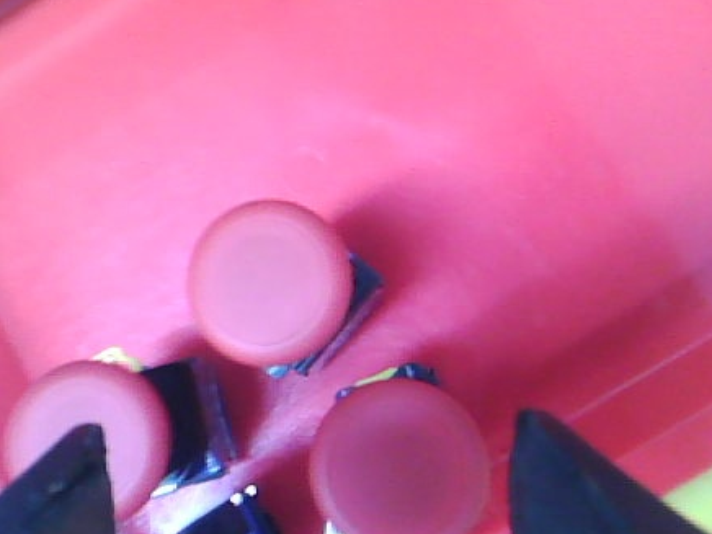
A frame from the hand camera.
Query: Pixel (92, 169): more than 0.1 m from the lens or not? (Y/N)
Result: Y
Query: Depth ordering question: pixel (415, 453) in front of pixel (676, 131) relative to the camera? (Y/N)
Result: Y
Query: Estimate the real-world distance between pixel (676, 131) and the red tray at (523, 100).
Result: I'd say 0.046 m.
Query: What's the straight distance from pixel (267, 137) over to pixel (92, 169)?
Result: I get 0.061 m.
